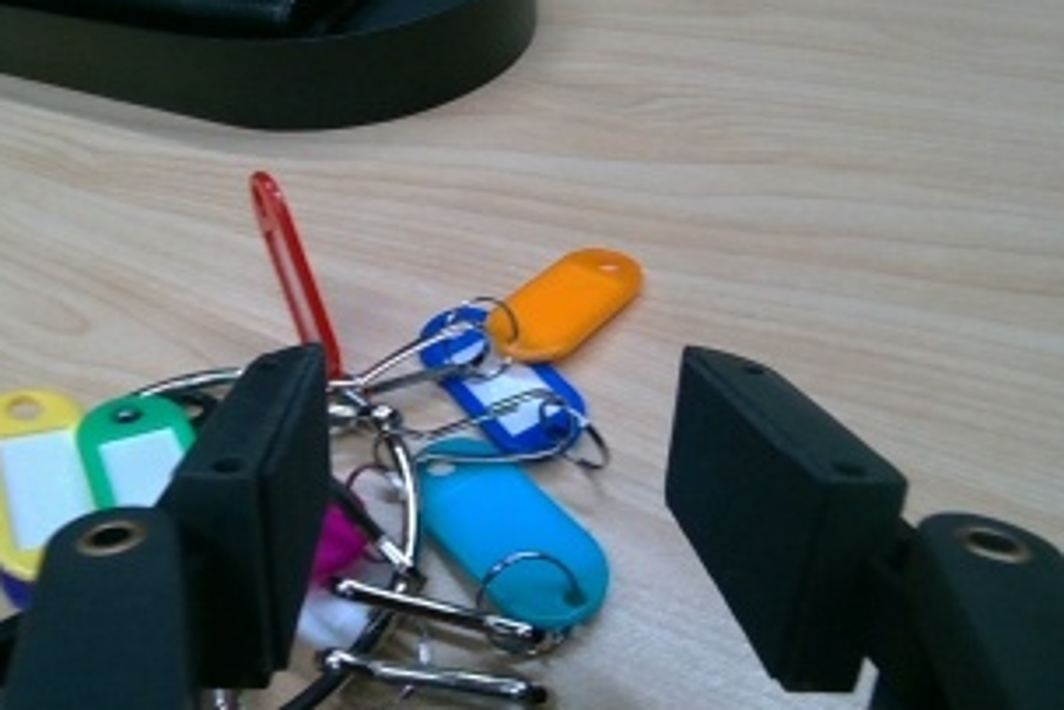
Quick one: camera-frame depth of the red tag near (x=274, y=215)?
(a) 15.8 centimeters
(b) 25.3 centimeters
a
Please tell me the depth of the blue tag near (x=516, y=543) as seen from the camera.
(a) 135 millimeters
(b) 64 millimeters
a
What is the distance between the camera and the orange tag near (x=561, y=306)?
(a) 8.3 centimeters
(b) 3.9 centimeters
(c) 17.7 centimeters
c
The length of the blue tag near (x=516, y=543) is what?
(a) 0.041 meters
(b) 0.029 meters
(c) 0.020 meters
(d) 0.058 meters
a
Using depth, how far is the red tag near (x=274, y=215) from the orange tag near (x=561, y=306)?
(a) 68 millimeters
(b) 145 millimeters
a
